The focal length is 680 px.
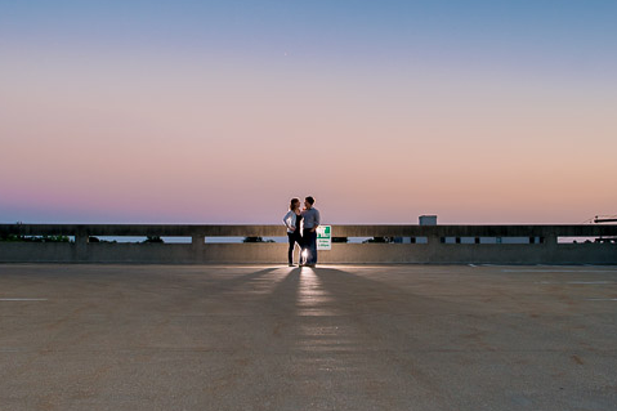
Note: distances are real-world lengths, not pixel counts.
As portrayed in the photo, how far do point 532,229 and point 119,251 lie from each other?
1377 cm

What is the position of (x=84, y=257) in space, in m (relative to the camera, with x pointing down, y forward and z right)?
(1.70, 22.74, -7.34)

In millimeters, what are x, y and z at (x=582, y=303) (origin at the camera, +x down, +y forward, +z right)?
(1568, 10816, 4377)

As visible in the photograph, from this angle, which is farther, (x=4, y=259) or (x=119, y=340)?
(x=4, y=259)

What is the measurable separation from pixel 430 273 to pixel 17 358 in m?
11.7

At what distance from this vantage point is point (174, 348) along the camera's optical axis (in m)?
7.36

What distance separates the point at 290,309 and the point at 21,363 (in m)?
4.40

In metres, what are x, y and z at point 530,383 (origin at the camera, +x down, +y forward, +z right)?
(1.50, 5.73, 1.87)

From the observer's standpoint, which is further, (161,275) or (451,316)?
(161,275)

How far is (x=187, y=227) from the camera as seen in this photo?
22674mm

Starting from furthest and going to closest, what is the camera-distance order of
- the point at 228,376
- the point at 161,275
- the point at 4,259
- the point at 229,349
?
the point at 4,259
the point at 161,275
the point at 229,349
the point at 228,376

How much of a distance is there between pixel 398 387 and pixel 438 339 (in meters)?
2.23

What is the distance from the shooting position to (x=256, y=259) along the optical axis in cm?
2275

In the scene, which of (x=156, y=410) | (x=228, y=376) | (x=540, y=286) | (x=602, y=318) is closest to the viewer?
(x=156, y=410)

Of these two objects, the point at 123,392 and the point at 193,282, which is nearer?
the point at 123,392

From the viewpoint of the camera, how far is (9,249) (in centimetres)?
2299

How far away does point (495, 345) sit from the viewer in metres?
7.35

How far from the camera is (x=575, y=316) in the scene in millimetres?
9444

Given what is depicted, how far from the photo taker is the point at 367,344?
7.53 meters

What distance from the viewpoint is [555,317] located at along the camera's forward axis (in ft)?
30.6

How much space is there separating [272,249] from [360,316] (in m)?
13.3

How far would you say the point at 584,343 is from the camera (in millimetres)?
7470

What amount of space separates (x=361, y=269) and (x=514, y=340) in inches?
446
